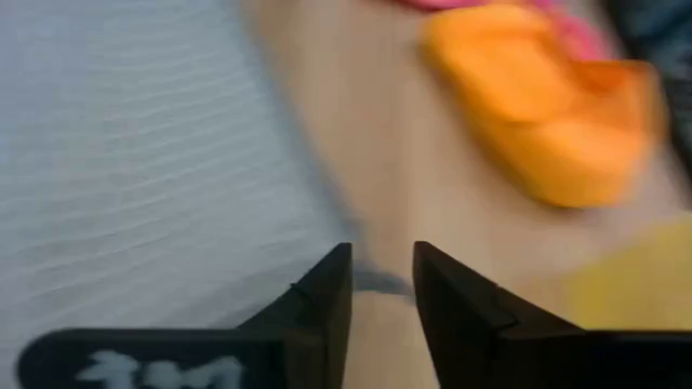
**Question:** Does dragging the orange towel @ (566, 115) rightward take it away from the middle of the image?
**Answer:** Yes.

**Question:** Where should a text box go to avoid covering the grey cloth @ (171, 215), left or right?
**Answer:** Right.

